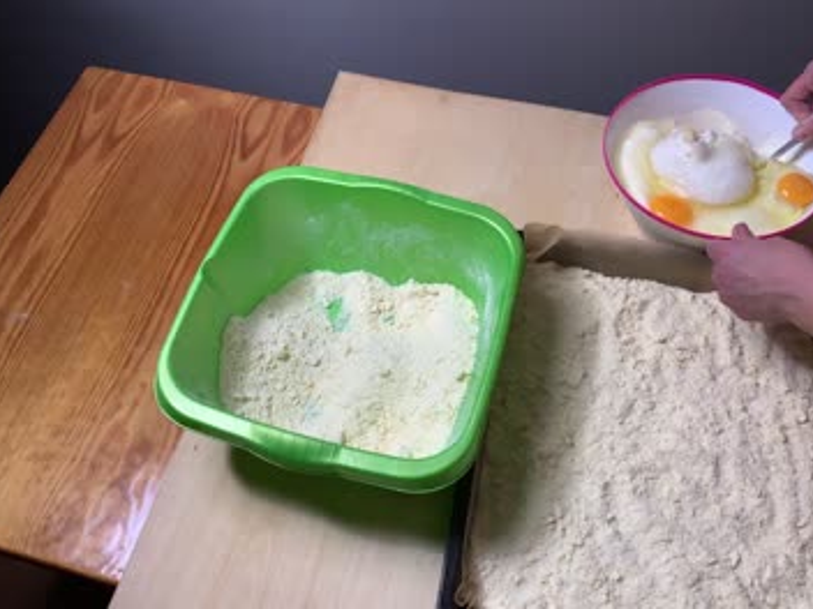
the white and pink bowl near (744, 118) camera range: 95.4 centimetres
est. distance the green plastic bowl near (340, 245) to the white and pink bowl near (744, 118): 37.0 centimetres
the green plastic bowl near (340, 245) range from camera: 89.8 centimetres
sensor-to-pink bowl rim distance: 95.2 centimetres
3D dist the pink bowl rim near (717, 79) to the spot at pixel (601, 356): 28.5 centimetres
